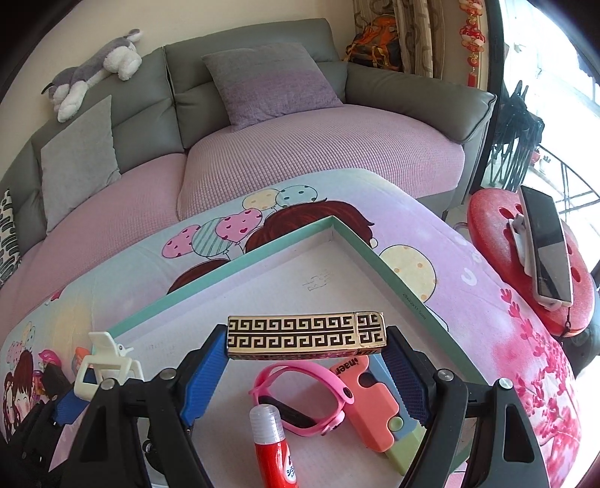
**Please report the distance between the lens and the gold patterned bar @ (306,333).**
0.108 meters or so.

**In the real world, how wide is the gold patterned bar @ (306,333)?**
Best guess: 0.022 meters.

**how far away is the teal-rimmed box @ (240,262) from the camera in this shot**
Close to 0.203 meters.

